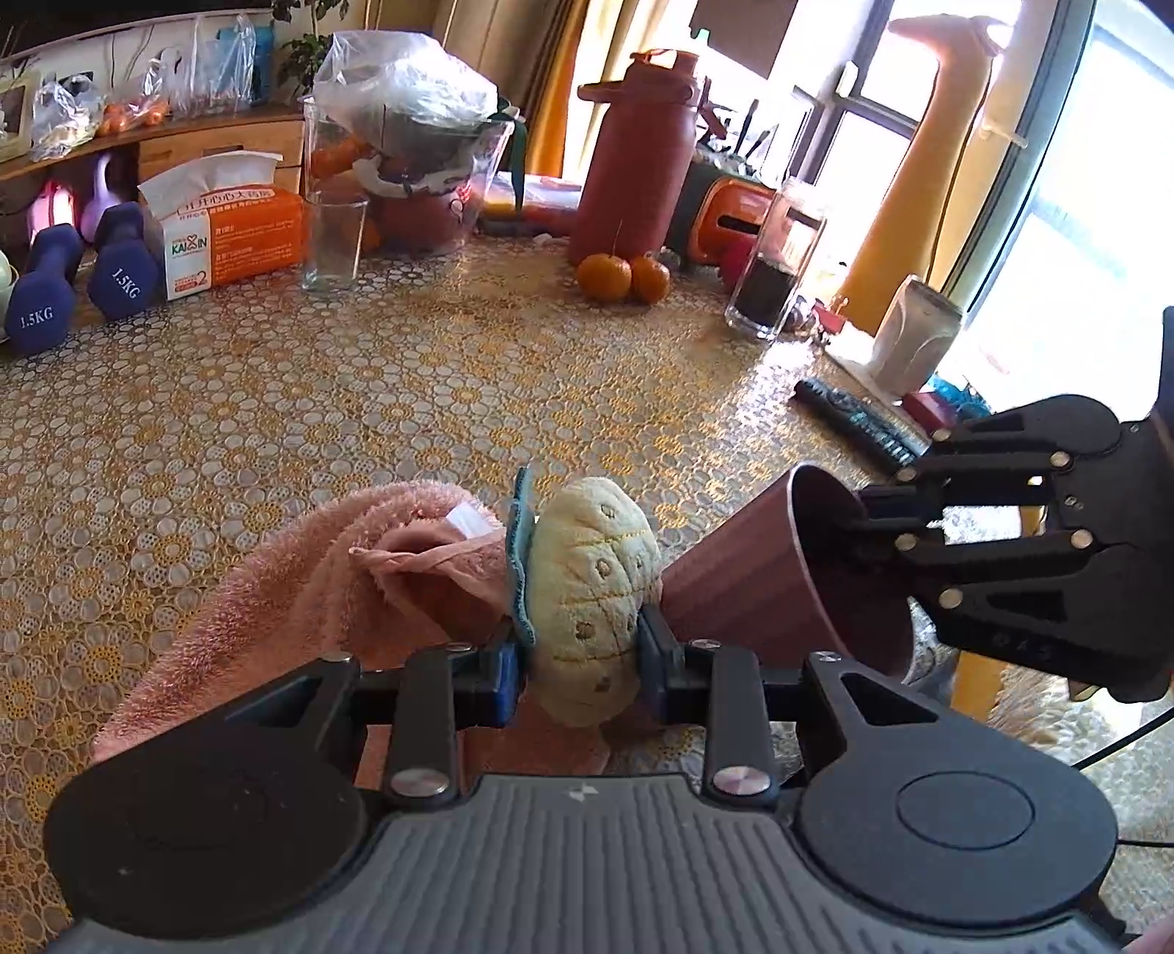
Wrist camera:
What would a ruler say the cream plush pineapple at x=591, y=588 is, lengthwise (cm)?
around 6.8 centimetres
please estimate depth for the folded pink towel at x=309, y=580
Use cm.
around 18.4 centimetres
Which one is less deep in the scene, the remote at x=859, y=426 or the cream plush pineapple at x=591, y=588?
the cream plush pineapple
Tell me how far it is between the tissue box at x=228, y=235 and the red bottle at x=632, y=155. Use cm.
around 38.1 centimetres
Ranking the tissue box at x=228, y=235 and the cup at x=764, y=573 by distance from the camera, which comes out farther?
the tissue box
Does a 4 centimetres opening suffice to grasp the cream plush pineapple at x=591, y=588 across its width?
yes
